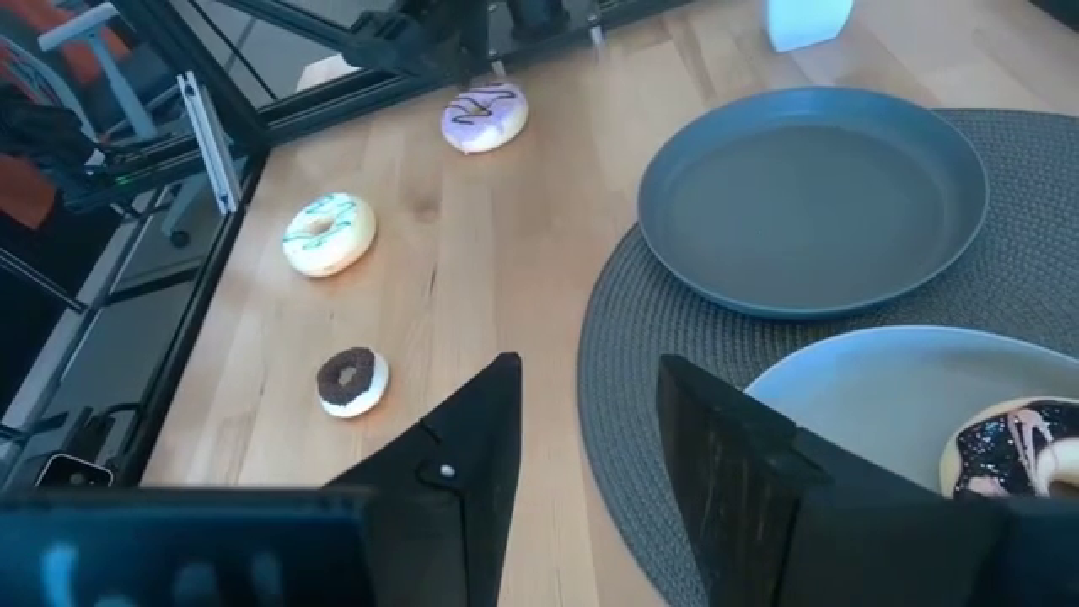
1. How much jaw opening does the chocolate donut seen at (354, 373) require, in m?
0.048
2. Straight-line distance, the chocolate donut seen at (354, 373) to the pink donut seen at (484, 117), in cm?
26.5
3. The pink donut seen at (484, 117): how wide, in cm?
8.1
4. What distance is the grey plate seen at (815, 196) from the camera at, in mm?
355
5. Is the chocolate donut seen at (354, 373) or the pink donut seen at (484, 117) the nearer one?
chocolate donut
